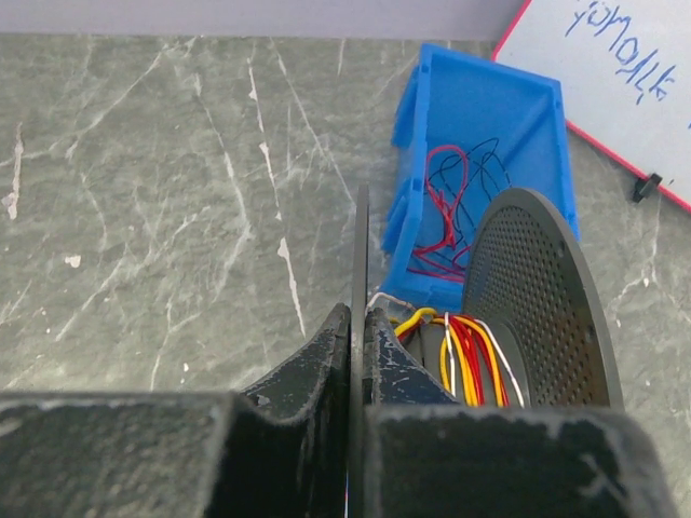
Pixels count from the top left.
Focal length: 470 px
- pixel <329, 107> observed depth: 542 mm
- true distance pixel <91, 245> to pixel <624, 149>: 600 mm
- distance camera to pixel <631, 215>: 558 mm
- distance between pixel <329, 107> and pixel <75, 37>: 279 mm
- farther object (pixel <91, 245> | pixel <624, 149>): pixel <624, 149>
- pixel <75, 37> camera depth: 519 mm
